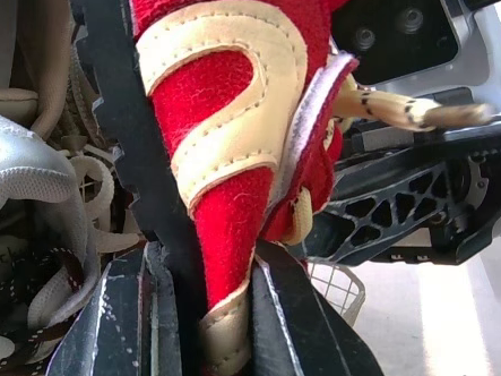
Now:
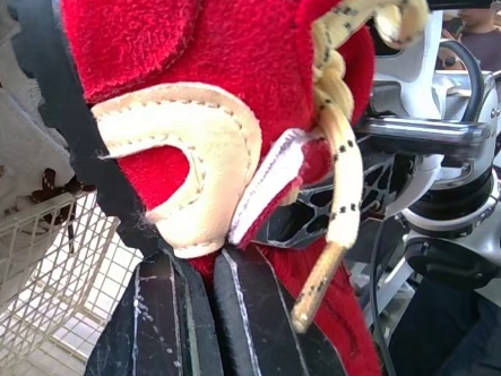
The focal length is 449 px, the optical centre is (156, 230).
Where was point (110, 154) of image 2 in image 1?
moved
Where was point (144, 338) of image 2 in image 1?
on the gripper
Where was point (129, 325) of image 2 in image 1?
on the gripper
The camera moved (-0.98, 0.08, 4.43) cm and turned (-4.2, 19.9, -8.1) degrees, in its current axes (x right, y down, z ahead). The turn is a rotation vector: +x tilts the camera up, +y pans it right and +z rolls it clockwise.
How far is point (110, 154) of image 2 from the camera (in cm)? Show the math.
Match in image 1: it moved, so can't triangulate
Estimated depth: about 8.2 cm
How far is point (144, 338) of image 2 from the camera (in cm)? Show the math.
Match in image 1: it moves with the camera, so can't triangulate
Estimated depth: about 6.3 cm
